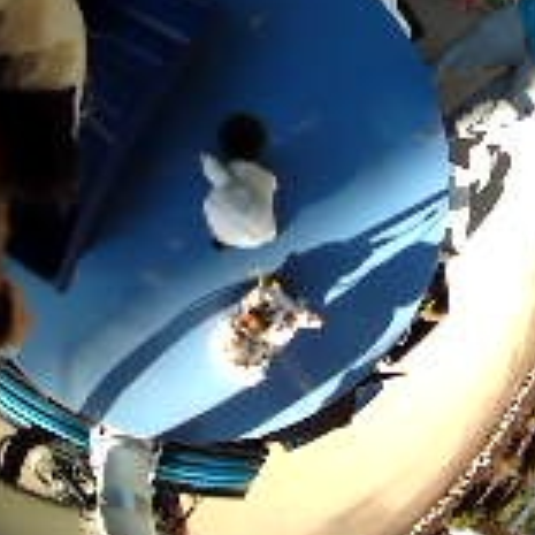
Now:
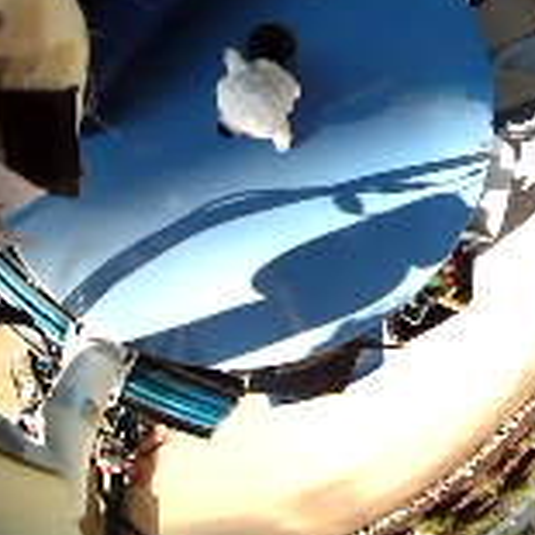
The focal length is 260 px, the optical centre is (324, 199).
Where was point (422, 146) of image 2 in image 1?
[389, 201]
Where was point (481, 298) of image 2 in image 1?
[458, 304]
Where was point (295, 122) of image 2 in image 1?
[276, 213]
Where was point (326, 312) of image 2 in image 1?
[328, 368]
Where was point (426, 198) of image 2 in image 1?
[402, 250]
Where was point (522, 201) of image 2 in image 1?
[479, 205]
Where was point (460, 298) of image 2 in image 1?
[439, 308]
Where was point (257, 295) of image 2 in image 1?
[262, 375]
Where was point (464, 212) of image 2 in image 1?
[435, 250]
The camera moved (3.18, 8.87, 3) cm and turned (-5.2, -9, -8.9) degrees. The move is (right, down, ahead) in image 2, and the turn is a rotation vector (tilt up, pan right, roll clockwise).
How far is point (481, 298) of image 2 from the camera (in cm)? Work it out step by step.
In image 1: (458, 304)
Lens distortion: too large to triangulate
Depth by eye ≈ 186.9 cm
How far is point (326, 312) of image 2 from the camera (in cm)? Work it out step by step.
In image 1: (328, 368)
Lens distortion: too large to triangulate
Depth by eye ≈ 44.3 cm
